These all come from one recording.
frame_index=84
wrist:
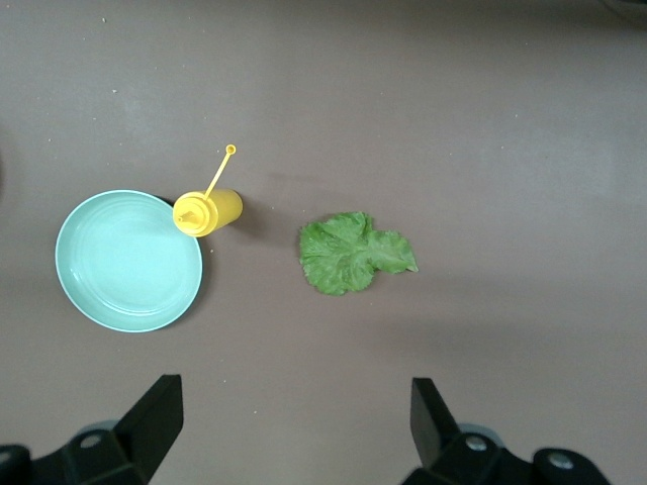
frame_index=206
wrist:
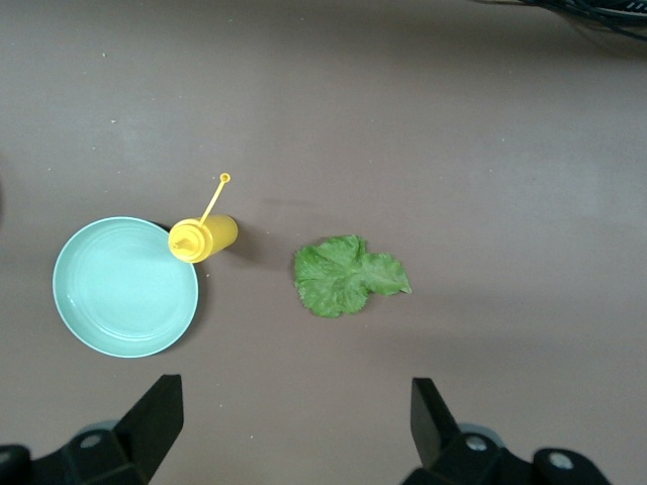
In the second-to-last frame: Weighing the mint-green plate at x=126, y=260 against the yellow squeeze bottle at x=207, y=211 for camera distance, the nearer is the yellow squeeze bottle.
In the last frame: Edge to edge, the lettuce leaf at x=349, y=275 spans 144 millimeters.
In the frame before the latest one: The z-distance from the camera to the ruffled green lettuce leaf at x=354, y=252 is 549 millimeters.
